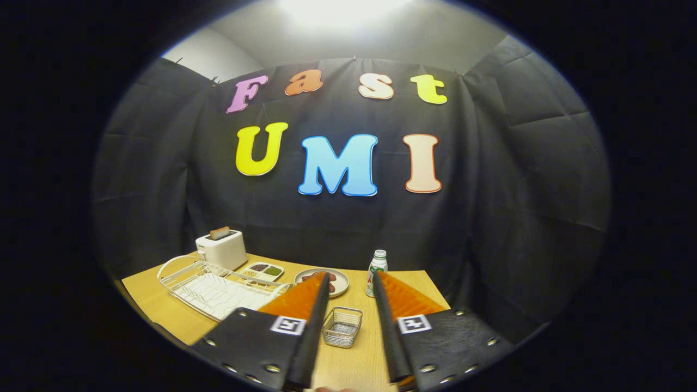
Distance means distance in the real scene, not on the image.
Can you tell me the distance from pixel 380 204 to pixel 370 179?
128 millimetres

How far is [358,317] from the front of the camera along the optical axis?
1.265ft

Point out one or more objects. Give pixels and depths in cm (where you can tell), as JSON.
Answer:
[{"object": "desk", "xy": [163, 305]}, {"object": "toaster", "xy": [221, 247], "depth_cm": 51.8}]

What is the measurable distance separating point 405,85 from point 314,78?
1.636 ft

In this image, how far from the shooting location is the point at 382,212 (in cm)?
74.0

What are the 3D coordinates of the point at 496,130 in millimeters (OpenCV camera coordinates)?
(653, -379, 550)

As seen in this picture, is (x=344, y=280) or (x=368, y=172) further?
(x=368, y=172)

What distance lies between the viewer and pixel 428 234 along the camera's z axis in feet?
2.40

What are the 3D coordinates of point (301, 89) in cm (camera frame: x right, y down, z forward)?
(-28.5, -70.9, 74.6)

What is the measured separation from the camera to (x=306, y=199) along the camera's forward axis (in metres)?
0.76

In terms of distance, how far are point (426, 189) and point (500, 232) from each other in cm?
40.0

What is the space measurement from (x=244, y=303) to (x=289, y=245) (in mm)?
421

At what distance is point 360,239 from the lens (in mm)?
752

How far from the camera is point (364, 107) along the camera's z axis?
2.396 feet

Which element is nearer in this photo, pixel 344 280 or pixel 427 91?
pixel 344 280

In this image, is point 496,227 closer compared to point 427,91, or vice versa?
point 496,227

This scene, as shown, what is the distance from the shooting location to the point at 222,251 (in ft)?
1.71

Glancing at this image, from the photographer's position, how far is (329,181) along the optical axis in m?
0.75
